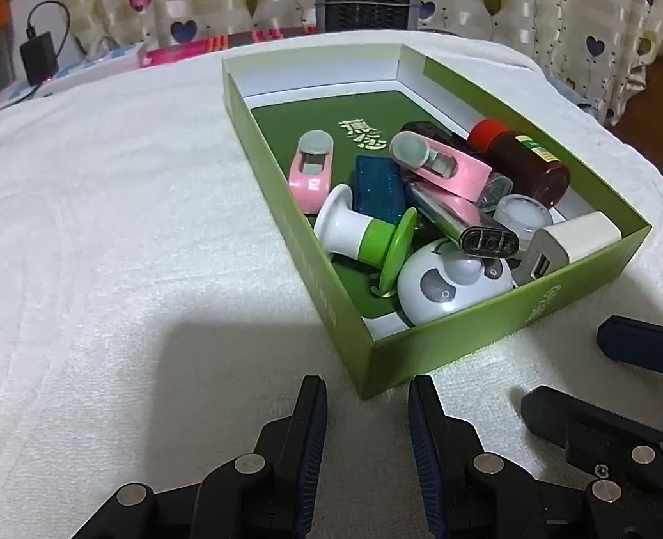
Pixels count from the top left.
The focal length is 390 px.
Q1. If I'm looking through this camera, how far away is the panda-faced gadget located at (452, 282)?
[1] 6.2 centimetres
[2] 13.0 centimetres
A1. 2

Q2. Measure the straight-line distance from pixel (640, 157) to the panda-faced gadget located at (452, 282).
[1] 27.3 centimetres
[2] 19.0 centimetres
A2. 1

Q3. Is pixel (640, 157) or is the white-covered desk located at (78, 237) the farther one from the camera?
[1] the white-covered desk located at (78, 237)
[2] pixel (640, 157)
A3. 2

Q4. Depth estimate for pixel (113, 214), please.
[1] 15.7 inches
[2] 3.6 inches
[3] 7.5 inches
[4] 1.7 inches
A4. 3

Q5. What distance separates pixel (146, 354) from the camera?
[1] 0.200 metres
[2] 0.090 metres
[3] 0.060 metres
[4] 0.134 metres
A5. 4

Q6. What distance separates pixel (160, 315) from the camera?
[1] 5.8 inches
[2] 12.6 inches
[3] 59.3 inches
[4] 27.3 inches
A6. 1

